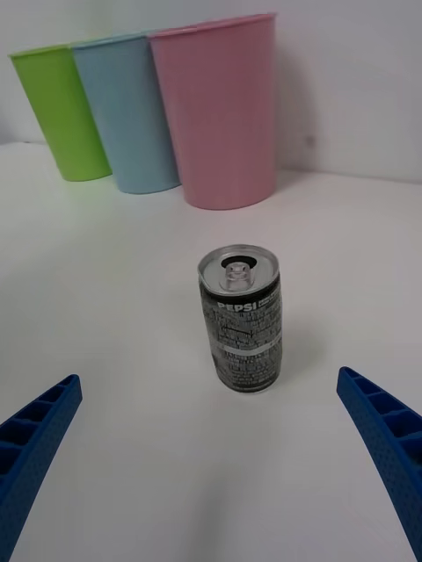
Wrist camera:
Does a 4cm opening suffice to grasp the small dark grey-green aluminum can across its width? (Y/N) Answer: N
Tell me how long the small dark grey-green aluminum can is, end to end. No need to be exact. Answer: 11cm
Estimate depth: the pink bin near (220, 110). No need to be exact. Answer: 42cm
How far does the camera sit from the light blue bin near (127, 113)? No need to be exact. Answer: 51cm
